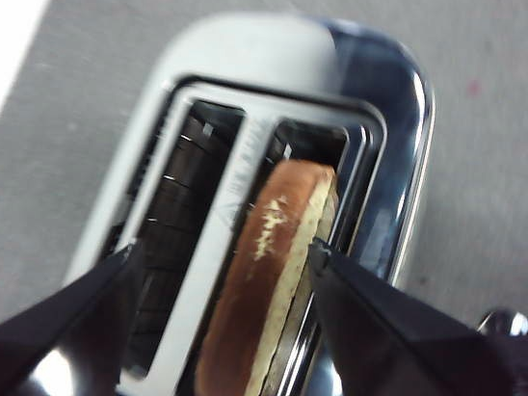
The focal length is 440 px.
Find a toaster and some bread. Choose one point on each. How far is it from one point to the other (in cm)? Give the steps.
Toaster: at (249, 92), depth ≈ 22.9 cm
Bread: at (295, 200), depth ≈ 15.9 cm
Offset in the image plane ≈ 5.3 cm
Depth offset = 22.9 − 15.9 = 7.0 cm
Straight-line distance = √(offset in the image plane² + depth offset²) = √(5.3² + 7.0²) = 8.8 cm
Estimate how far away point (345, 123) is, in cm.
20.4
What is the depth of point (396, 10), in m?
0.403
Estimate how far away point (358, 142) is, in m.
0.199
